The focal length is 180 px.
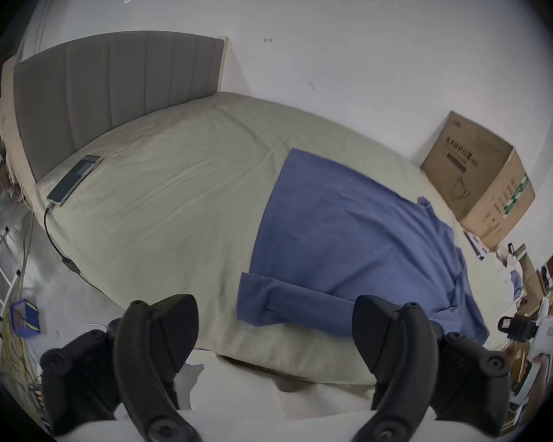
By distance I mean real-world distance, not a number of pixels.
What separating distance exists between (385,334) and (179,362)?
0.098 metres

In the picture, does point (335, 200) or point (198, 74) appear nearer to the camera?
point (335, 200)

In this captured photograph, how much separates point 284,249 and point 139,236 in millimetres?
215

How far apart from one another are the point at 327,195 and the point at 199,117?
532 millimetres

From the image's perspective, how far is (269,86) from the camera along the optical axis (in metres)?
0.938

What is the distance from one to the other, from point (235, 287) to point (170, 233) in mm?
122

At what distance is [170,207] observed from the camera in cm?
26.6

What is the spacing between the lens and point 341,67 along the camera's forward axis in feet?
2.511

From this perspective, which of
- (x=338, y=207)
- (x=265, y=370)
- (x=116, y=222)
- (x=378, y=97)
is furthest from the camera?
(x=378, y=97)

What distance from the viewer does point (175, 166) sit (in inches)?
13.36

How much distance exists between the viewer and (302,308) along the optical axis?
0.616 feet

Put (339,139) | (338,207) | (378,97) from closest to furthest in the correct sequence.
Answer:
1. (338,207)
2. (339,139)
3. (378,97)

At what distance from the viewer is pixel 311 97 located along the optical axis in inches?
36.79

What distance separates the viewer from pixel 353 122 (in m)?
0.978

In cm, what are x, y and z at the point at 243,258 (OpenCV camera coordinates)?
(-4.4, 5.2, 24.2)

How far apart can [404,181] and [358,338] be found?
0.783 meters

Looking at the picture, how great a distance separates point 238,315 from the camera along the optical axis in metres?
0.186

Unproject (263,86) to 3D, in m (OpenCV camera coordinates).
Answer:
(-0.080, -0.844, 0.945)

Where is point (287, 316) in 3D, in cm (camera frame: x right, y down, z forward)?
(1.3, 10.9, 19.0)

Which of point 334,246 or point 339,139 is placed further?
point 339,139

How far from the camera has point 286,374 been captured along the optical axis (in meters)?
0.158

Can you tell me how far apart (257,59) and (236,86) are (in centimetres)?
23.0

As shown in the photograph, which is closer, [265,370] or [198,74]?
[265,370]
